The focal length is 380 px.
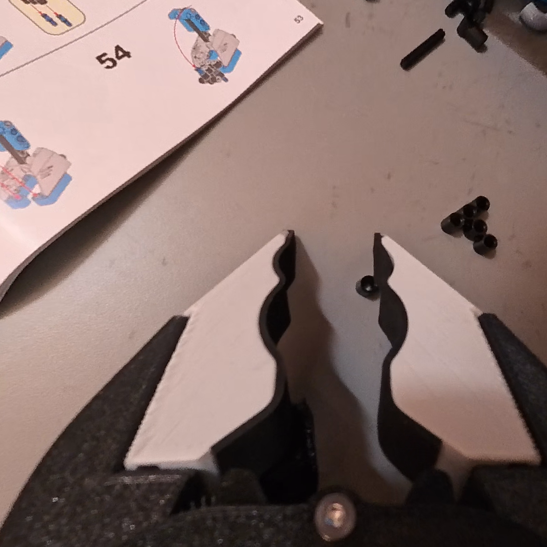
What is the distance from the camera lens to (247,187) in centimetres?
16.0

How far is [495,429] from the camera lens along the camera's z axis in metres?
0.061

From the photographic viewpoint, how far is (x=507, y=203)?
0.163m

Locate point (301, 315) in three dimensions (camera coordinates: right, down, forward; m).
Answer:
(0.012, 0.017, 0.151)

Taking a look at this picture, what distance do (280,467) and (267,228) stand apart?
91 mm

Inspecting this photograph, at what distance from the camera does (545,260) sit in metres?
0.158

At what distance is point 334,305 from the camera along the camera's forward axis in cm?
15.2

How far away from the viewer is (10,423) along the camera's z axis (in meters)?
0.141

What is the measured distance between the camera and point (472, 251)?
158mm

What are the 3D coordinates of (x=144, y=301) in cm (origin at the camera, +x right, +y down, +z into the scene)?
(-4.6, 1.0, 15.0)

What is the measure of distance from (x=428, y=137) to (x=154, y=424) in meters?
0.163

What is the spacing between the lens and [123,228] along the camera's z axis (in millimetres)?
155

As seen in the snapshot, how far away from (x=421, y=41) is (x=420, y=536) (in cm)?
20.8

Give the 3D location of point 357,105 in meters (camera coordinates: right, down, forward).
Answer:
(0.040, -0.078, 0.170)

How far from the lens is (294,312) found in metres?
0.151
